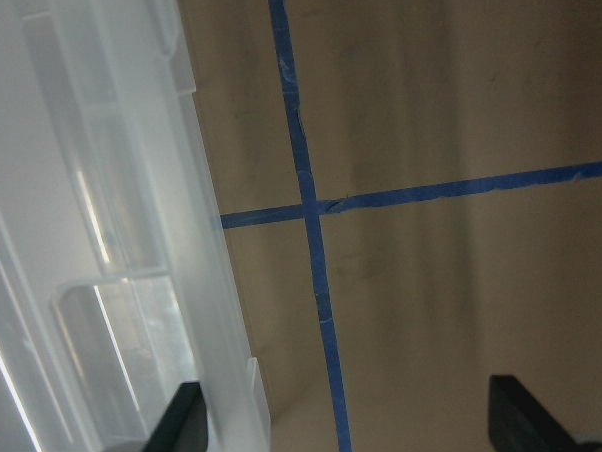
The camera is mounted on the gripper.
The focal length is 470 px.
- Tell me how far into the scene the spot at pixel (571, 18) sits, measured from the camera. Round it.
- About 27 cm.
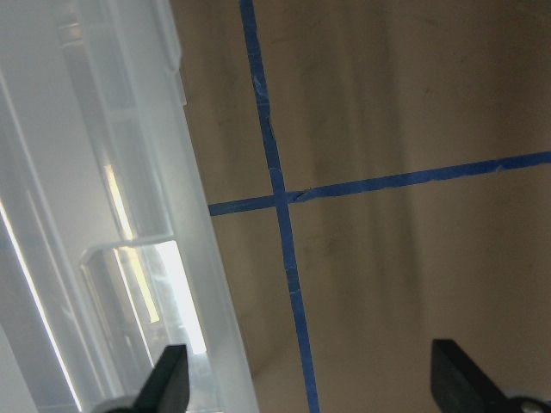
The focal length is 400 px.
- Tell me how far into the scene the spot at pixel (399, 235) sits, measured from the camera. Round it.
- About 33 cm.
